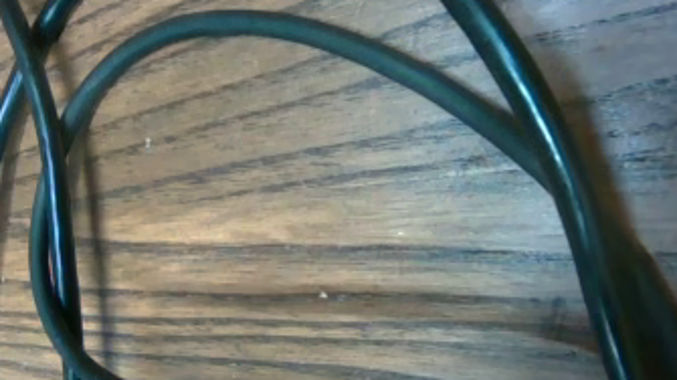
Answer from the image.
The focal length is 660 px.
- How far back from the lens is point x=3, y=7? Tell me briefly.
- It's roughly 13.4 centimeters from the lens.
- What is the distance between the camera and point x=241, y=172? Tell me briefly.
- Close to 11.9 centimeters.
- If I'm looking through this camera, how far away is point x=661, y=330? Tell me briefly.
- 9.2 centimeters from the camera.
- Depth of point x=399, y=267 from the viewer? Tell me briefly.
- 10.8 centimeters from the camera.
- Based on this photo, what's the distance between point x=3, y=7 and point x=399, y=267? Tell me briefly.
- That's roughly 10.0 centimeters.
- If I'm looking through this camera, how far away is point x=211, y=124? Tell me briefly.
- Point x=211, y=124 sits about 12.1 centimeters away.
- What's the camera's distance to point x=289, y=89? Tell me briefly.
- The camera is 11.3 centimeters from point x=289, y=89.
